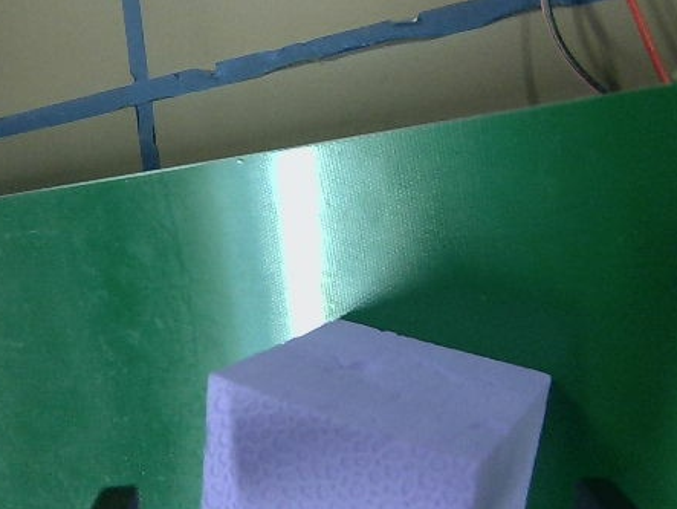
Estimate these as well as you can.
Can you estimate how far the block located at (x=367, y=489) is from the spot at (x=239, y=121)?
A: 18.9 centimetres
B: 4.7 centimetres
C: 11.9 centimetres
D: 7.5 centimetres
A
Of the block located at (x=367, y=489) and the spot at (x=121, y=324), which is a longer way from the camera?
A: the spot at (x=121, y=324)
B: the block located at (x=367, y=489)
A
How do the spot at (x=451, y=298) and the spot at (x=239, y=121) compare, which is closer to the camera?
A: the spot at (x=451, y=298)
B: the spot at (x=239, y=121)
A
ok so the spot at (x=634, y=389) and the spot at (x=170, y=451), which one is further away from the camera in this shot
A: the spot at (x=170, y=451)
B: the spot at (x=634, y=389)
A
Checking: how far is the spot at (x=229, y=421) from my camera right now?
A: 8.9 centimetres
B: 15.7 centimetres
B
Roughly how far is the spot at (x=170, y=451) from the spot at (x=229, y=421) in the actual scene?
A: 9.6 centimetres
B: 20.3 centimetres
A
